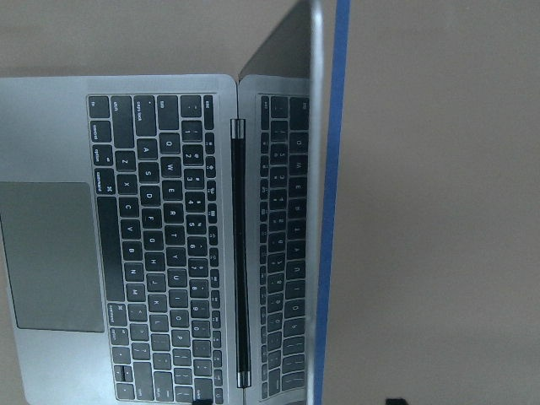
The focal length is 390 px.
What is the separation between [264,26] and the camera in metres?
0.295

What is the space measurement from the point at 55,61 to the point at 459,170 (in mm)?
329

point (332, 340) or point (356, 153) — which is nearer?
point (356, 153)

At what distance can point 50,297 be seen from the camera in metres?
0.332

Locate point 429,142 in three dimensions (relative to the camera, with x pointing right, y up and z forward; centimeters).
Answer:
(12.4, 4.8, 30.4)

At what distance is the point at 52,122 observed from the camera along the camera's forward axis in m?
0.300

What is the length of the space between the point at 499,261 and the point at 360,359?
0.478ft

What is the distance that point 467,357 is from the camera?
34.2 centimetres

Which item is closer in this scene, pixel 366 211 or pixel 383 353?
pixel 366 211

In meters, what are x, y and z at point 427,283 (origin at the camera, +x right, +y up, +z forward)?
(0.133, -0.068, 0.332)

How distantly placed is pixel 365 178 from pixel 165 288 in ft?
0.611

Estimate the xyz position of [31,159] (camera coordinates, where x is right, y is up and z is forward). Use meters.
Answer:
(-0.186, 0.035, 0.306)

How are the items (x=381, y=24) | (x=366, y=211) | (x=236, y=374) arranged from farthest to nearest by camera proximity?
(x=236, y=374), (x=366, y=211), (x=381, y=24)

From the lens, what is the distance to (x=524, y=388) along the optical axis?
341mm

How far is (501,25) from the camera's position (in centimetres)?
28.3

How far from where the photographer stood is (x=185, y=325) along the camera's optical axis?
0.330 m

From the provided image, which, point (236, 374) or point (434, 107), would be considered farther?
point (236, 374)

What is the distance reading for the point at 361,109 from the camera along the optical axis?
303 mm

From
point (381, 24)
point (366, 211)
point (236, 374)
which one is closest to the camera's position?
point (381, 24)

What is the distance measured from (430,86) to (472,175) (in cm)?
7.7

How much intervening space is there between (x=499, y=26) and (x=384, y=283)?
0.215 meters

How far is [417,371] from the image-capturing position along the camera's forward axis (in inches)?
13.79

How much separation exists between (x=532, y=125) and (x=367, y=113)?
12.4cm
